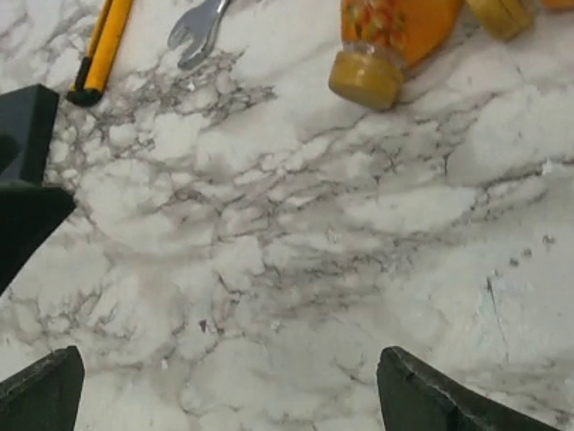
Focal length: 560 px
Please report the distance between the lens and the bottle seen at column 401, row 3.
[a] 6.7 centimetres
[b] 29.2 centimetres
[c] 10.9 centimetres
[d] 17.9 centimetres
[b]
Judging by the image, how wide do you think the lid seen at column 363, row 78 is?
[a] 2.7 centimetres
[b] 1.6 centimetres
[a]
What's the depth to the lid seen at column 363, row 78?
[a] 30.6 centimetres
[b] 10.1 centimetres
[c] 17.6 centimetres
[a]
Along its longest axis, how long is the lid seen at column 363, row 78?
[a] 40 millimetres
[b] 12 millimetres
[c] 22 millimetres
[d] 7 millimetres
[a]
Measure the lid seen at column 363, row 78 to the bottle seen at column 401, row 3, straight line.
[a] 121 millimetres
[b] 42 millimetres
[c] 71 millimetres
[b]
